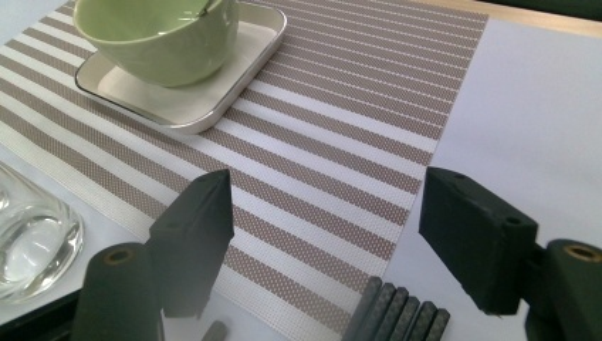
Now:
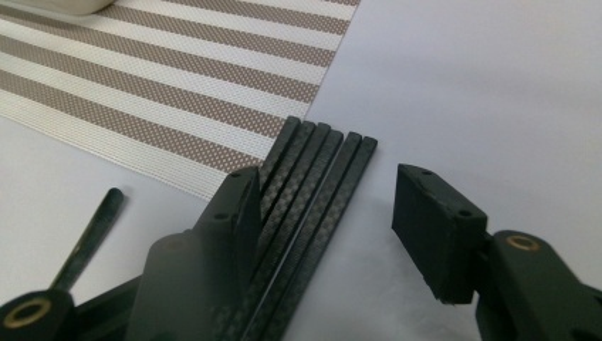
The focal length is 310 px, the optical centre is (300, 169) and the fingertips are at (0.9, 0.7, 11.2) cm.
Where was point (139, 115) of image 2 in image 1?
[237, 246]
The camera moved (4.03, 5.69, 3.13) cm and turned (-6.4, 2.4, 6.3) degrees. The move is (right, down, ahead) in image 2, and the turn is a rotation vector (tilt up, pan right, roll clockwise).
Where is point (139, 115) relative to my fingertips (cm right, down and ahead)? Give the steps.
Match in image 1: (237, 246)
Lens distortion: small
With the camera's turn undone = (237, 246) rotated by (6.4, -2.4, -6.3) degrees = (232, 218)
Shift in y = 218 - 115 = 103 px
Pixels from centre = 218 - 169 = 49 px
Depth = (focal length · move down - pixels from centre · move ahead) / shift = (310 · 5.69 - 49 · 3.13) / 103 = (1763.9 - 153.37) / 103 = 1610.53 / 103 = 15.6 cm
Right of the camera = (x - centre x) · depth / focal length = (139 - 300) · 15.6 / 310 = -8.1 cm
Down from the camera = (y - centre y) · depth / focal length = (115 - 169) · 15.6 / 310 = -2.7 cm
From the fingertips = (right, down, depth) - fingertips = (-8.1, -2.7, 15.6) - (0.9, 0.7, 11.2) = (-9.0, -3.4, 4.4) cm
If I closed now, would that point be between the fingertips? no
